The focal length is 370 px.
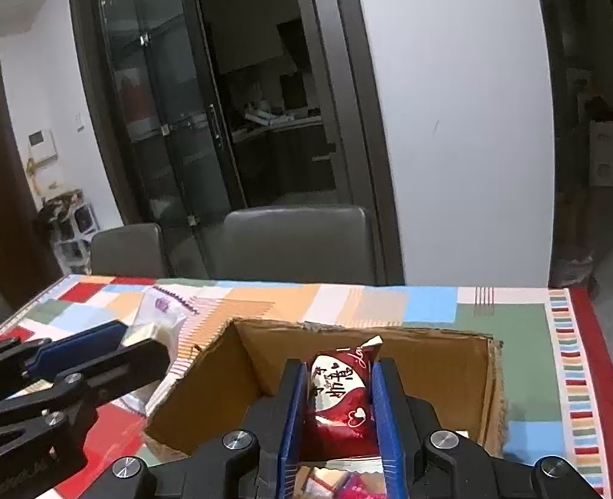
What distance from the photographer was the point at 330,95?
1515mm

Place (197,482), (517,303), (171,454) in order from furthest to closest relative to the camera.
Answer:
(517,303)
(171,454)
(197,482)

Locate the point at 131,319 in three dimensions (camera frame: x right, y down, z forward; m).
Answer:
(-0.373, 0.142, 0.719)

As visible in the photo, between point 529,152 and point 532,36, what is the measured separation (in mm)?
400

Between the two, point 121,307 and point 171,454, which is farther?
point 121,307

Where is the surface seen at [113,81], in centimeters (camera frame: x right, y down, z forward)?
(-108.8, -93.8, 172.9)

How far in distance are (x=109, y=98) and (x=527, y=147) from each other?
6.776 ft

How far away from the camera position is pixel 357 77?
3.918 feet

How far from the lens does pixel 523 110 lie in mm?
1009

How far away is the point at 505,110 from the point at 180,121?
1437mm

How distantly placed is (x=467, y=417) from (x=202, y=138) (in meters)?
1.696

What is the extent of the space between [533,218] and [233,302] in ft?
3.529

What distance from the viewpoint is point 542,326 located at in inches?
16.71

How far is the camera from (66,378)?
0.362 feet

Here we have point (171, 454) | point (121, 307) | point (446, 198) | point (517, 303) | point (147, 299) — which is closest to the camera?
point (147, 299)

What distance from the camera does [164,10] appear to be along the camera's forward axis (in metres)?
1.435

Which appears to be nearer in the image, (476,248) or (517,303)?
(517,303)

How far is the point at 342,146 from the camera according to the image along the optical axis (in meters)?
1.585

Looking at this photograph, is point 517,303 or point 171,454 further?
point 517,303

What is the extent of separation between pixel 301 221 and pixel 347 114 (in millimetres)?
853

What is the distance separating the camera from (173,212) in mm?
1993

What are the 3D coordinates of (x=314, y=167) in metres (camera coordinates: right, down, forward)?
(0.069, -0.793, 3.545)

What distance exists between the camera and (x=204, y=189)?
6.034ft
